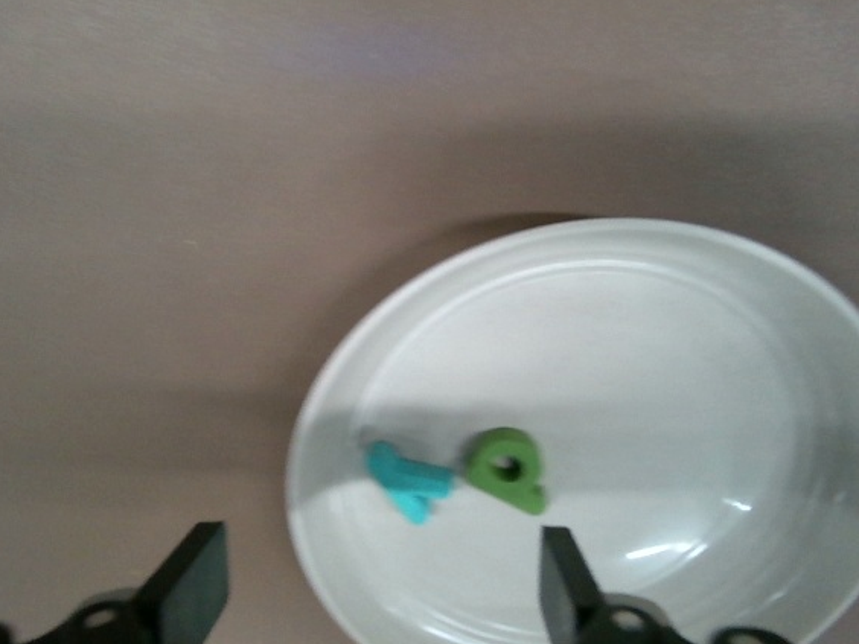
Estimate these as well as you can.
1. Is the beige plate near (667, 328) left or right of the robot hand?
I'm going with right.
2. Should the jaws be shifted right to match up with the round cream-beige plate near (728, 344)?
yes
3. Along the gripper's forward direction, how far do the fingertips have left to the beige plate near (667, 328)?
3.0 centimeters forward.
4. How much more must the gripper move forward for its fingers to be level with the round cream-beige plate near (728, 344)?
I'd say 2.8 centimeters.
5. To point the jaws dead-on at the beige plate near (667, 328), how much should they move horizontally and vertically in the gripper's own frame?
It's 8.8 centimeters right and 5.7 centimeters up.
